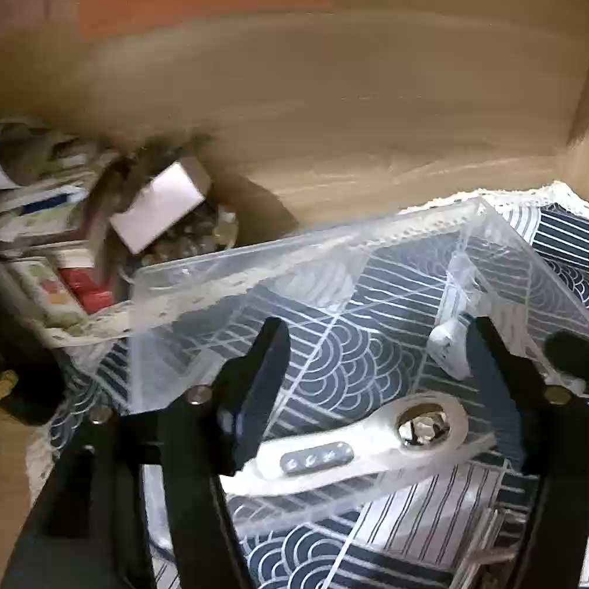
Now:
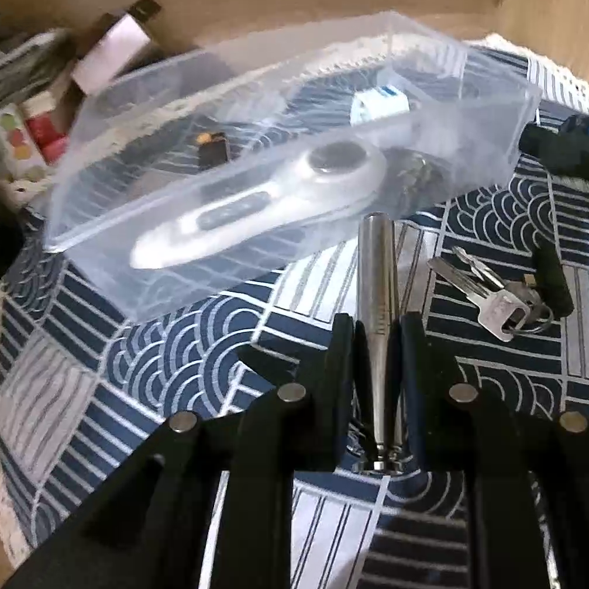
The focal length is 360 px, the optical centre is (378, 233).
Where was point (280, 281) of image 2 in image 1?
[360, 518]
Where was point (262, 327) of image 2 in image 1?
[343, 556]
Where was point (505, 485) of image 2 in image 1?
on the gripper
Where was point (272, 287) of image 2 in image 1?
[353, 524]
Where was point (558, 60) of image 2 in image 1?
out of view
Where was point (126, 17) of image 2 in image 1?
[175, 164]
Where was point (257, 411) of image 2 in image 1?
on the gripper
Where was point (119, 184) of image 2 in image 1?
[176, 363]
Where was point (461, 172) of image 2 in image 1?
hidden
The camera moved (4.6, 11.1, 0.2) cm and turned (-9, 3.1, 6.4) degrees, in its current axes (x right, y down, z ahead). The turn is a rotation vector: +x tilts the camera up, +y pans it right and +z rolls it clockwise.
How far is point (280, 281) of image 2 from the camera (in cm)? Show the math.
Match in image 1: (360, 518)
Lens distortion: too large to triangulate
Depth ≈ 17.6 cm
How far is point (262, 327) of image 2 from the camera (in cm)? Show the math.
Match in image 1: (343, 556)
Lens distortion: too large to triangulate
Depth ≈ 15.9 cm
